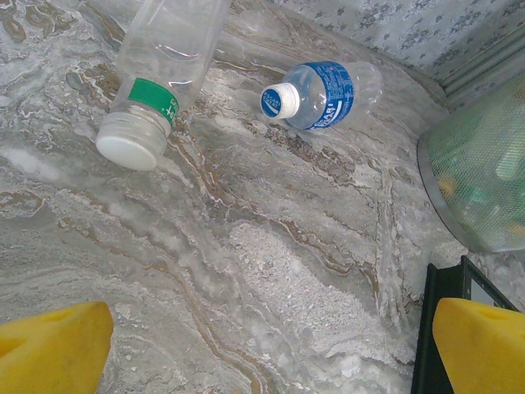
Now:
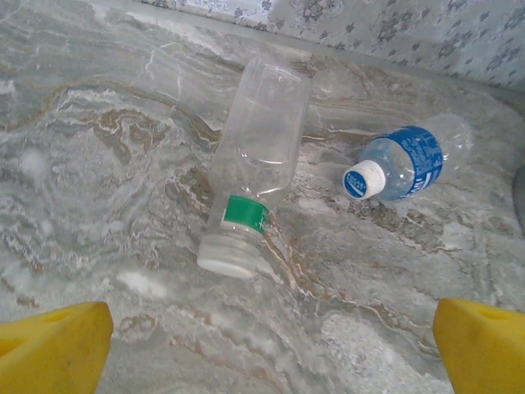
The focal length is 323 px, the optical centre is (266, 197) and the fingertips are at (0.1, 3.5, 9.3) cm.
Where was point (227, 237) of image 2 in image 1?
[129, 114]
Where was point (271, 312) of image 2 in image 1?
[177, 211]
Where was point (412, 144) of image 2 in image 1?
[325, 71]
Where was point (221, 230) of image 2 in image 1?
[123, 109]
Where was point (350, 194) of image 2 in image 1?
[266, 115]
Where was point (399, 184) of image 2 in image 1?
[312, 108]
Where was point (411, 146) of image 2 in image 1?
[324, 72]
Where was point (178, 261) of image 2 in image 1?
[75, 148]
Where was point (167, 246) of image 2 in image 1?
[64, 132]
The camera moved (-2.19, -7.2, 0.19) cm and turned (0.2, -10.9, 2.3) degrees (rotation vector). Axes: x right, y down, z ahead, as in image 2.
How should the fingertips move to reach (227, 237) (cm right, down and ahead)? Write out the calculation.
Same point in image 1: (129, 114)
Lens distortion: small
With the camera's turn undone = (129, 114) rotated by (-0.2, 10.9, -2.3) degrees = (194, 124)
Parallax in y = 124 - 237 = -113 px
Pixels from centre = 124 - 197 = -73 px
Depth = (focal length · move down - pixels from centre · move ahead) / parallax = (323 · (-7.2) - (-73) · 0.19) / (-113) = (-2325.6 - (-13.87)) / (-113) = -2311.73 / (-113) = 20.5 cm
Right of the camera = (x - centre x) · depth / focal length = (227 - 266) · 20.5 / 323 = -2.5 cm
Down from the camera = (y - centre y) · depth / focal length = (237 - 197) · 20.5 / 323 = 2.5 cm
Offset = (right, down, depth) - fingertips = (-2.5, 2.5, 20.5) - (0.1, 3.5, 9.3) = (-2.6, -1.0, 11.2) cm
Would the fingertips close on that exact spot? no
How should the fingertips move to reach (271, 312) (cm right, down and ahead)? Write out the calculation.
Same point in image 1: (177, 211)
Lens distortion: small
With the camera's turn undone = (177, 211) rotated by (-0.2, 10.9, -2.3) degrees = (241, 214)
Parallax in y = 214 - 312 = -98 px
Pixels from centre = 214 - 197 = 17 px
Depth = (focal length · move down - pixels from centre · move ahead) / parallax = (323 · (-7.2) - 17 · 0.19) / (-98) = (-2325.6 - 3.23) / (-98) = -2328.83 / (-98) = 23.8 cm
Right of the camera = (x - centre x) · depth / focal length = (271 - 266) · 23.8 / 323 = 0.4 cm
Down from the camera = (y - centre y) · depth / focal length = (312 - 197) · 23.8 / 323 = 8.5 cm
Offset = (right, down, depth) - fingertips = (0.4, 8.5, 23.8) - (0.1, 3.5, 9.3) = (0.3, 5.0, 14.5) cm
Would the fingertips close on that exact spot? no
